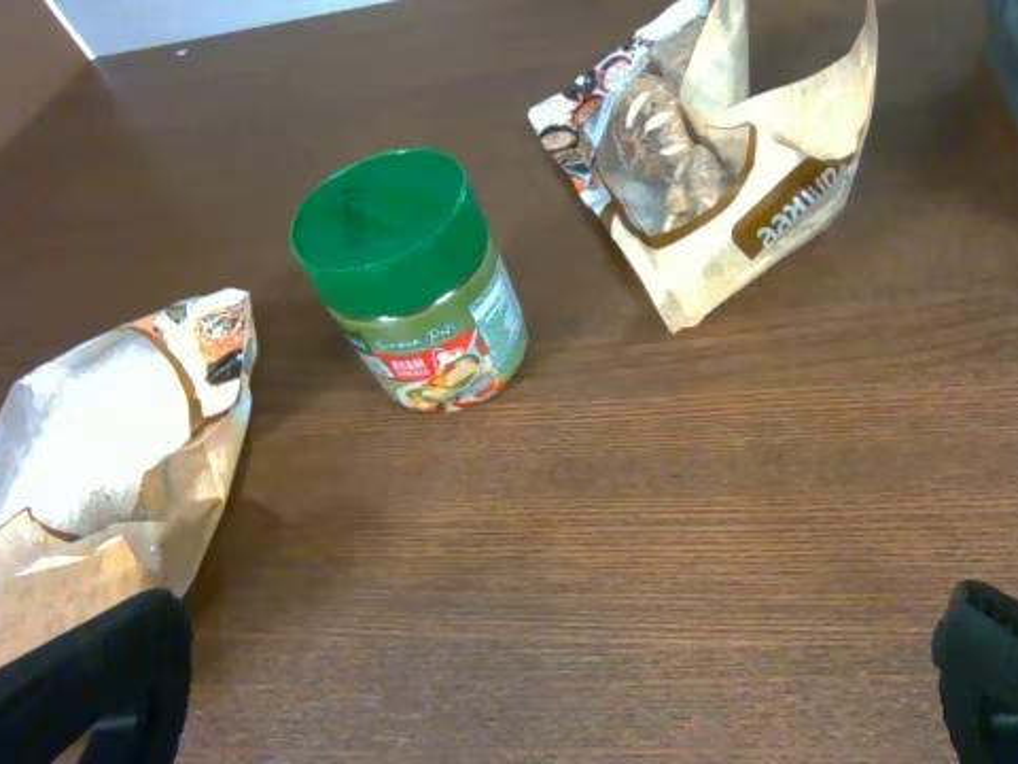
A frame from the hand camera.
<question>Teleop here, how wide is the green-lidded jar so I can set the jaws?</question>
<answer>6.1 cm</answer>
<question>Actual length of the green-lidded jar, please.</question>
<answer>10.1 cm</answer>
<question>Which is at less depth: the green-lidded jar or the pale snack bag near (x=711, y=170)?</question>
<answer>The green-lidded jar</answer>
